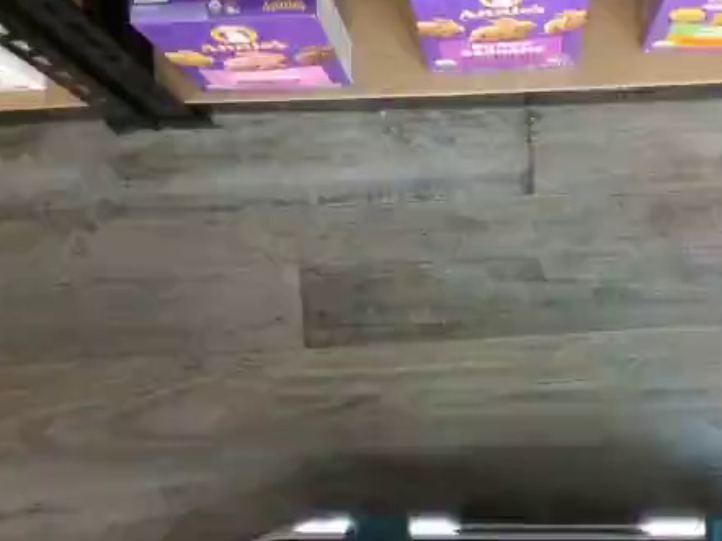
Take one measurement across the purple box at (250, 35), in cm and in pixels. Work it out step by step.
True size: about 17.1 cm
Edge pixels: (146, 35), (347, 35)
Size in pixels = 347 - 146 = 201 px
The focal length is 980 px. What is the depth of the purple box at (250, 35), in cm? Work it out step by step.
Distance = focal length * true size / size in pixels = 980 * 17.1 / 201 = 83.4 cm
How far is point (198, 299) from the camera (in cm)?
100.2
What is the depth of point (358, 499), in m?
0.99
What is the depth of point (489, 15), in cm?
78.7
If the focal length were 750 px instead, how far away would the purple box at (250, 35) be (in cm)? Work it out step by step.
Distance = focal length * true size / size in pixels = 750 * 17.1 / 201 = 63.8 cm
